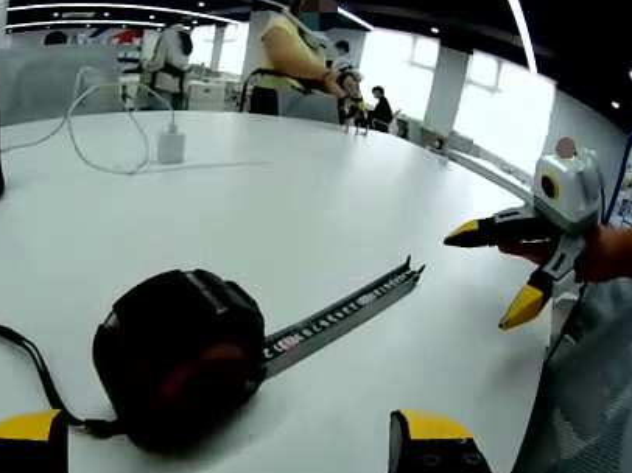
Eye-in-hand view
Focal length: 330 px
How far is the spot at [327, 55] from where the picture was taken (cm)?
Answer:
About 159.1 cm
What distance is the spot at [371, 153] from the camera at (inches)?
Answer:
About 44.7 in
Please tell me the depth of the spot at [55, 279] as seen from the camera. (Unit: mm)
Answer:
About 211 mm
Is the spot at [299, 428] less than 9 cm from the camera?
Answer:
Nope
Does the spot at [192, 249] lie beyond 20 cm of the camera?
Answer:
Yep
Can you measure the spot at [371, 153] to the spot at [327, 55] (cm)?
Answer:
About 82.5 cm
